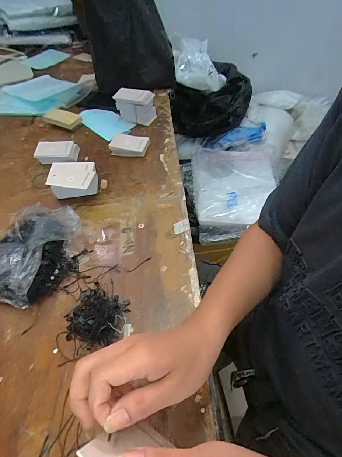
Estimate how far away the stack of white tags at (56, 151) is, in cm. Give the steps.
Endpoints: (33, 153), (79, 152)
Actual size ≈ 10.6 cm
Size in the image = √((79 − 33)² + (153 − 152)²) = 46 px
Focal length ≈ 270 px
Distance from the camera = focal length × actual size / size in the image = 270 × 10.6 / 46 = 62.2 cm
